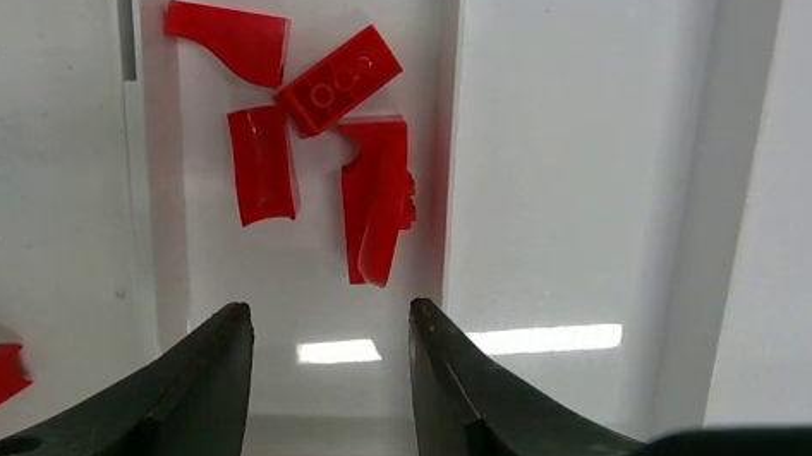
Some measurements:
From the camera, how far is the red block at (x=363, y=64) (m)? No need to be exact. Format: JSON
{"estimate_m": 0.19}
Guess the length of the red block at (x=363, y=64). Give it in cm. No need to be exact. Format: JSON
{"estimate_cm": 3}
